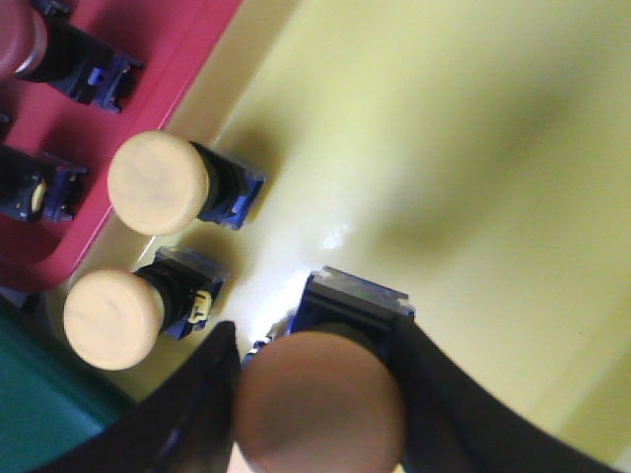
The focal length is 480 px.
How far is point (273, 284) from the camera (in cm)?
25.2
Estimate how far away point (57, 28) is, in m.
0.209
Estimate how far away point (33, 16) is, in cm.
19.1
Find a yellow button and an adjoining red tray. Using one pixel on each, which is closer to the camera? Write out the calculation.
Yellow button: pixel (159, 182), depth ≈ 17.9 cm
Adjoining red tray: pixel (27, 265), depth ≈ 24.2 cm
Depths: 17.9 < 24.2
Closer: yellow button
